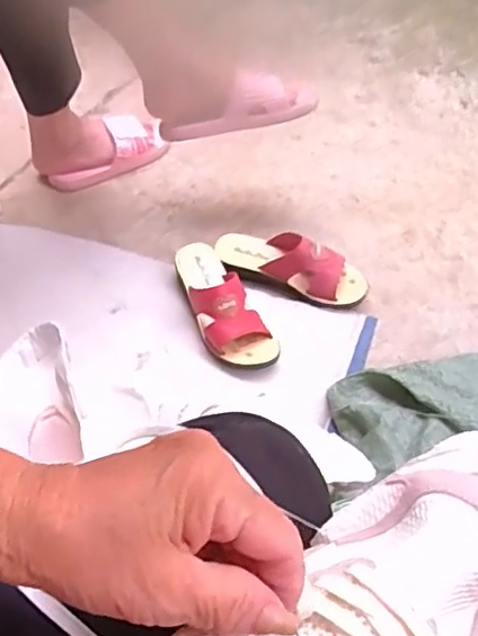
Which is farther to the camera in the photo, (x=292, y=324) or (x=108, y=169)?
(x=108, y=169)

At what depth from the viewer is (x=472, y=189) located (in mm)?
1139

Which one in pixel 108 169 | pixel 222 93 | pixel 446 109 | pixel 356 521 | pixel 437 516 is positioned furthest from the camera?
pixel 446 109

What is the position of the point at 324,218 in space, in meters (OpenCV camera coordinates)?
(0.137, -0.160, 1.096)

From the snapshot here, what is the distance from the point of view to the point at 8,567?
213 mm

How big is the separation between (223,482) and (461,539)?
0.430 ft

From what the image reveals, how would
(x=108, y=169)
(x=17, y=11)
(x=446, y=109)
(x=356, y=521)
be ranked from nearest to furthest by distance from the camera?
(x=356, y=521) < (x=17, y=11) < (x=108, y=169) < (x=446, y=109)

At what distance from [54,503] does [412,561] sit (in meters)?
0.162

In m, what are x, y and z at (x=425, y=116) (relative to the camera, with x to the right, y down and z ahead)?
(0.342, -0.370, 1.266)

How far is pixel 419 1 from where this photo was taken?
1504 mm

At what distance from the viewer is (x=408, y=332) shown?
95.7 centimetres

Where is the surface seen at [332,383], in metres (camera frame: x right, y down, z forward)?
(0.124, 0.088, 0.891)

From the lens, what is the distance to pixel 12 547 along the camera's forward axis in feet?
0.693

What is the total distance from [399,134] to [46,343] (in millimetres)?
888

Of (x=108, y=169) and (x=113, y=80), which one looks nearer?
(x=108, y=169)

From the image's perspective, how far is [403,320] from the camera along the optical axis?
3.189 feet

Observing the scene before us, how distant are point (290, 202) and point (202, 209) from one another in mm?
148

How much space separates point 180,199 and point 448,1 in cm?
79.1

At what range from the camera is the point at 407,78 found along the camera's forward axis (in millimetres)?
1331

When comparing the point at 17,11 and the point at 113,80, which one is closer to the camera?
the point at 17,11

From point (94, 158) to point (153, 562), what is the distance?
993 mm

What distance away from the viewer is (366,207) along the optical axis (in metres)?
1.111

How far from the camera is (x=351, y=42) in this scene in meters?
1.431
